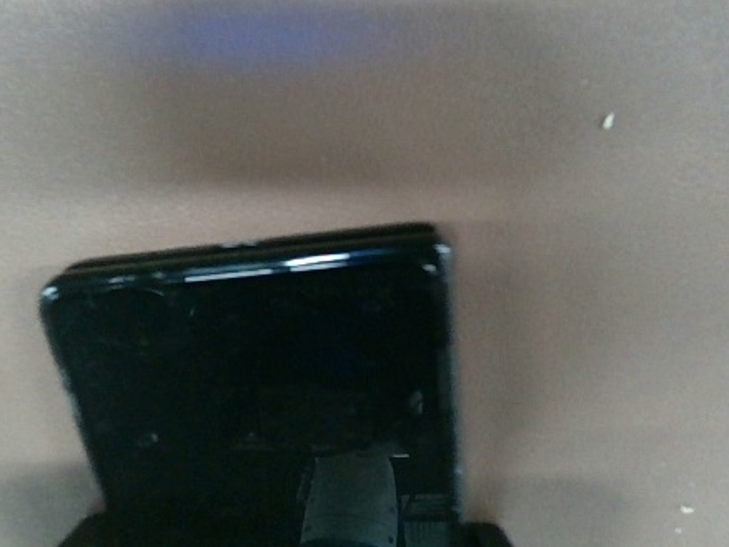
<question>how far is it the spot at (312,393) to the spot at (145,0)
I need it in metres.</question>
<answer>Around 0.070 m, point to point.</answer>
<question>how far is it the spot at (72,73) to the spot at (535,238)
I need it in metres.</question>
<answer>Around 0.081 m, point to point.</answer>
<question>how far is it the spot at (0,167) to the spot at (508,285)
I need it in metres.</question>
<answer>Around 0.090 m, point to point.</answer>
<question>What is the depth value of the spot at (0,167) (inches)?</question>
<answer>Maybe 4.2 in.</answer>
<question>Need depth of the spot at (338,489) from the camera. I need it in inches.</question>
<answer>The camera is 4.8 in from the spot at (338,489).</answer>
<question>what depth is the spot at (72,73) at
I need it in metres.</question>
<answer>Somewhere near 0.101 m.</answer>
